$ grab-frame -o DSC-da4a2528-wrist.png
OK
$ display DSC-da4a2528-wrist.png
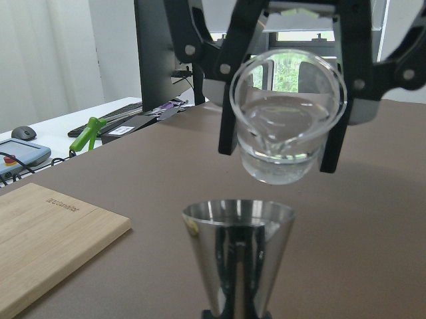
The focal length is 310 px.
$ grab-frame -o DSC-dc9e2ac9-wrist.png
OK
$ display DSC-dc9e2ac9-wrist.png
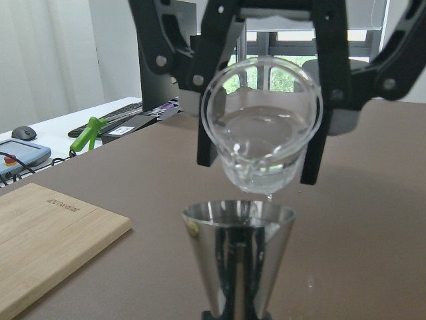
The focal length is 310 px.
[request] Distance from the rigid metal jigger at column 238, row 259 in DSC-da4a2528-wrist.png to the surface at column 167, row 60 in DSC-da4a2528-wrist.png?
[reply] 99.3cm.
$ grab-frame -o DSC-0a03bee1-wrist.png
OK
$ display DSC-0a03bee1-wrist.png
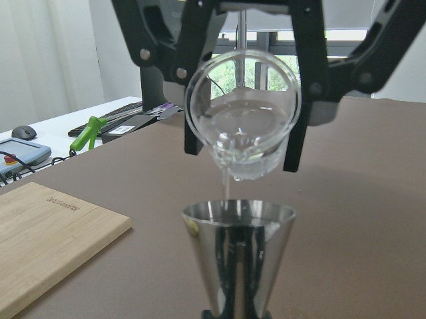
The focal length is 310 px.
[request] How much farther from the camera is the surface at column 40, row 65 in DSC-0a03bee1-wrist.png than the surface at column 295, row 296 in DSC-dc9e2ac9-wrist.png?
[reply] 201.7cm.
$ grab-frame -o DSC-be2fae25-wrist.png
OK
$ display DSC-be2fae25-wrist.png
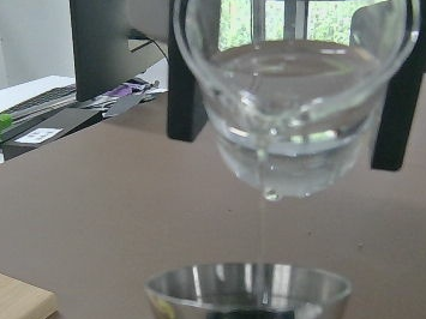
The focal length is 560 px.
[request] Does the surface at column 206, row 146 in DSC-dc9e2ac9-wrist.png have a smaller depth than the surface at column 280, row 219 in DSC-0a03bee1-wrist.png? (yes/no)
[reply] No.
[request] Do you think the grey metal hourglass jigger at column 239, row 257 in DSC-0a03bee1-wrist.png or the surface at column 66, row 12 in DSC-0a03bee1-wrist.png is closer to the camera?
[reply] The grey metal hourglass jigger at column 239, row 257 in DSC-0a03bee1-wrist.png.
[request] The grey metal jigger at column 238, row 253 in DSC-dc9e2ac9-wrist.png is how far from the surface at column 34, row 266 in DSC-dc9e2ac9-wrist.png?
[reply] 34.3cm.
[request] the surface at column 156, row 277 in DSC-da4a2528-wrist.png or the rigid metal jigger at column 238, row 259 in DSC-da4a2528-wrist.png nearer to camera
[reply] The rigid metal jigger at column 238, row 259 in DSC-da4a2528-wrist.png.
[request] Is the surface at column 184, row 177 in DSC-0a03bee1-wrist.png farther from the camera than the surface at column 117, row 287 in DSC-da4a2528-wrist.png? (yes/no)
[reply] Yes.
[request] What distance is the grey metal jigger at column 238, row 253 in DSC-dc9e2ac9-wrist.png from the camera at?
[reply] 10.8cm.
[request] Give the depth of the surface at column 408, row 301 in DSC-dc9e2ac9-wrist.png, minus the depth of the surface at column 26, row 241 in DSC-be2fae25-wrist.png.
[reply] -23.0cm.
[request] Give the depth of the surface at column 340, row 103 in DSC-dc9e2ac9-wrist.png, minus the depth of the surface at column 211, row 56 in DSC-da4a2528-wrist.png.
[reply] -3.1cm.
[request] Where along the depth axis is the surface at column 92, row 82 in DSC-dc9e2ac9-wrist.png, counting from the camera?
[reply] 232.1cm.
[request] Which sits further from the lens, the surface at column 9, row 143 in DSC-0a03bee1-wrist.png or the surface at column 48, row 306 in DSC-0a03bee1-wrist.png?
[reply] The surface at column 9, row 143 in DSC-0a03bee1-wrist.png.
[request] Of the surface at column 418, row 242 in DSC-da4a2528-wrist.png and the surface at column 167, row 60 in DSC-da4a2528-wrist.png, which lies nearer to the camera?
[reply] The surface at column 418, row 242 in DSC-da4a2528-wrist.png.
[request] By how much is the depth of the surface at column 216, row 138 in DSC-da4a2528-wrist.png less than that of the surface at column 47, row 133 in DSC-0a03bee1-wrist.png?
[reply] 38.2cm.
